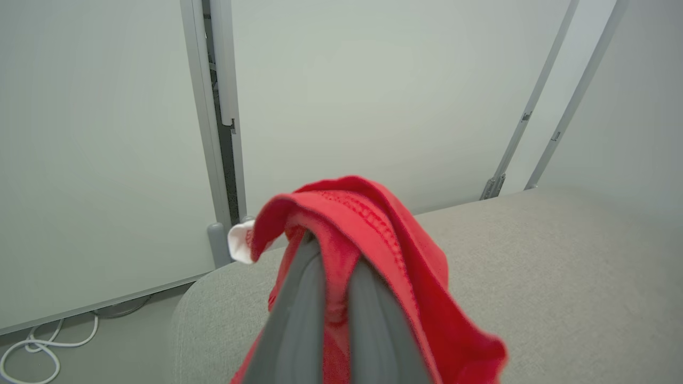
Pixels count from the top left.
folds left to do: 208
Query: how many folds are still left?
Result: There are 208 folds left.
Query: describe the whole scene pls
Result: Two grey gripper fingers reach up from the bottom of the frame with a red piece of fabric draped over them. Below is a light grey, rounded-edge surface, with large whitish panels in metal-looking frames standing behind it. A white cable lies coiled on the floor at lower left.
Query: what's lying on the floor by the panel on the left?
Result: a white cable
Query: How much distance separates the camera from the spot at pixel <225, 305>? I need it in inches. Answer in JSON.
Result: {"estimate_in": 13}
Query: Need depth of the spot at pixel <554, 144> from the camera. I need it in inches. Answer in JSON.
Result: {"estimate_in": 37}
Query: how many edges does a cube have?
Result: 12 edges
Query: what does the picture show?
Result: A gripper's grey fingers are holding a bunched-up red cloth over a light grey surface, with pale panels behind it.
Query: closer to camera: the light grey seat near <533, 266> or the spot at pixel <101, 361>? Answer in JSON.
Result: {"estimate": "light grey seat near <533, 266>"}
